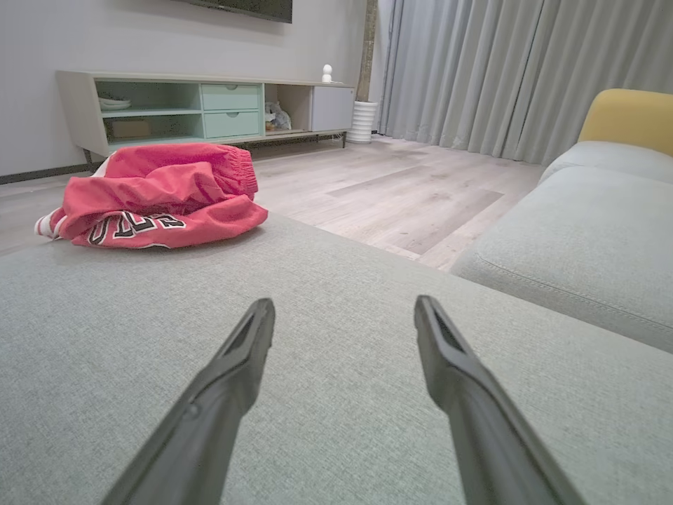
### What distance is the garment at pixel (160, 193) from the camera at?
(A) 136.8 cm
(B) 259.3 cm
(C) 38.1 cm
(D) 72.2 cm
C

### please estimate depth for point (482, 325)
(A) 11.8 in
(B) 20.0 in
A

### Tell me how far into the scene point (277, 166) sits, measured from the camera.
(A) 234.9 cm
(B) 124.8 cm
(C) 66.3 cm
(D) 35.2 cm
A

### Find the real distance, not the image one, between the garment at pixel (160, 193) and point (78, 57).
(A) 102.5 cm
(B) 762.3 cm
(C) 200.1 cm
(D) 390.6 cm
C

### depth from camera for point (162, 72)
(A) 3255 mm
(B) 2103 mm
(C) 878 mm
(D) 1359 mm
B

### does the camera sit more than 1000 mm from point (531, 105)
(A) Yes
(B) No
A

